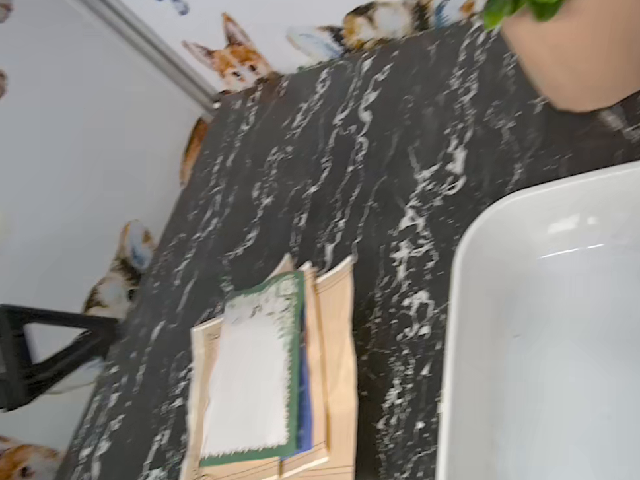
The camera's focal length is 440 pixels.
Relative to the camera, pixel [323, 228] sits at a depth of 0.519 meters.
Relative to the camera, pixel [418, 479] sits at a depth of 0.310 meters.
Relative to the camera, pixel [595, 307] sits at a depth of 0.271 meters.
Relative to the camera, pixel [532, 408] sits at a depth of 0.268 meters.
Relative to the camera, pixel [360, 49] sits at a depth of 0.659 meters.
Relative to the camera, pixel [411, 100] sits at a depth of 0.512 meters.
